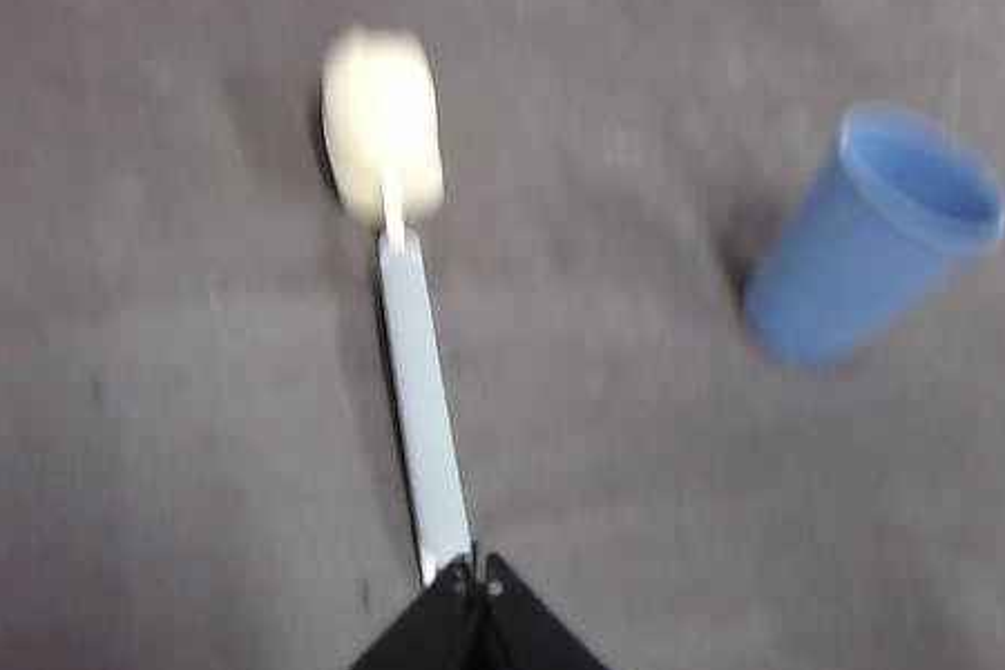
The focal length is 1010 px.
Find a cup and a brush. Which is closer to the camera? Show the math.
Cup: pixel (867, 237), depth ≈ 44.4 cm
Brush: pixel (418, 385), depth ≈ 39.5 cm
Compare the depths: 39.5 < 44.4
Answer: brush
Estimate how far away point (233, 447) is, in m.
0.367
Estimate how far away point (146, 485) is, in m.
0.346
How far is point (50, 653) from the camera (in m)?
0.303
